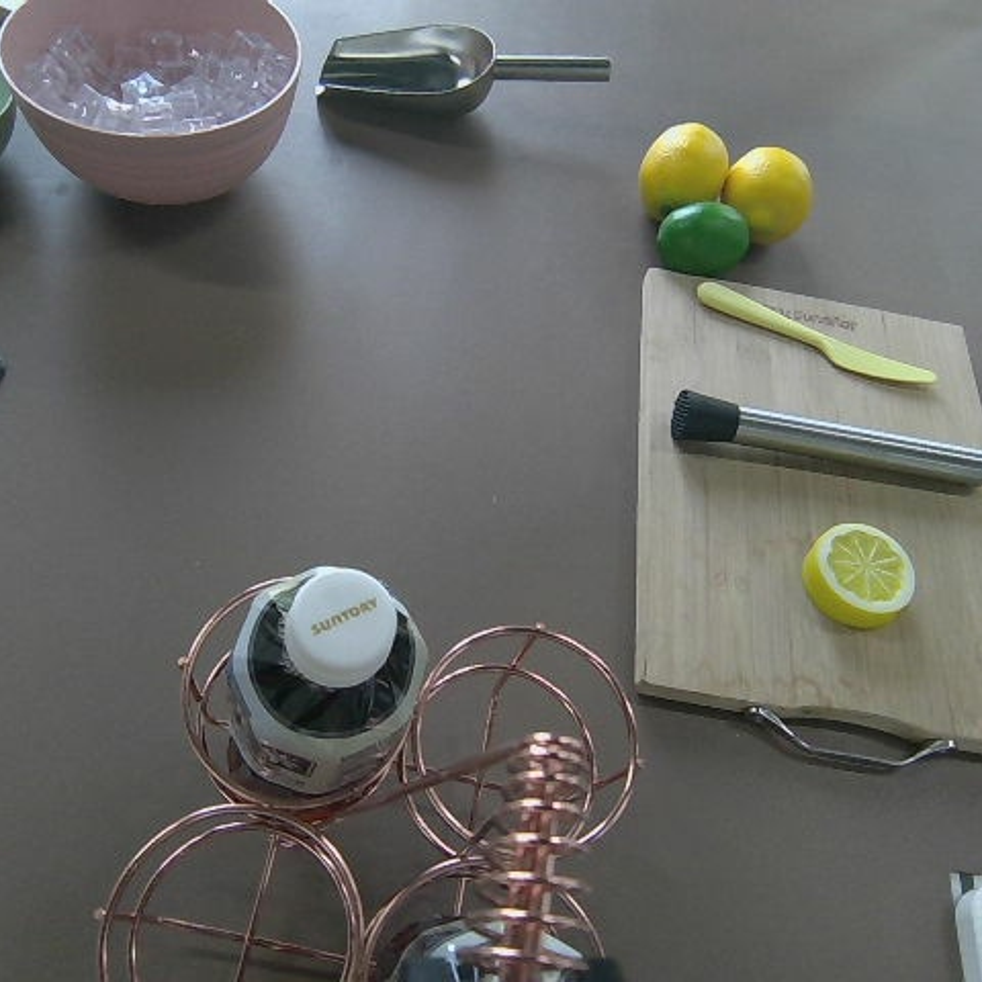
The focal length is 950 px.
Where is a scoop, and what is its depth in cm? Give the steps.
Location: (438, 70)
Opposite edges: (324, 69), (608, 69)
Size in the image = 608 - 324 = 284 px
Actual size: about 23.0 cm
Depth = focal length * actual size / size in the image = 950 * 23.0 / 284 = 76.9 cm
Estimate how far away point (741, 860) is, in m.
0.477
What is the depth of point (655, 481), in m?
0.589
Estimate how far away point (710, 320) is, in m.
0.675
